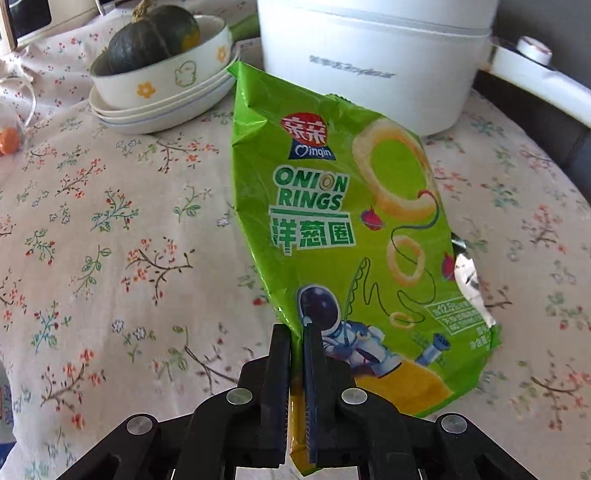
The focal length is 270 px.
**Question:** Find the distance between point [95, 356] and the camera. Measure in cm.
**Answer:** 15.9cm.

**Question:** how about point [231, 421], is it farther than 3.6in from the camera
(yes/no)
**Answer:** No.

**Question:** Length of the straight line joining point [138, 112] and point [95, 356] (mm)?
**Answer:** 227mm.

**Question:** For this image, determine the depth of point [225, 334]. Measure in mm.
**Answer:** 172mm.

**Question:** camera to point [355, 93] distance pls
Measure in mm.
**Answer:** 234mm.

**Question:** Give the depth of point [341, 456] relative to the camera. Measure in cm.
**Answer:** 6.1cm.

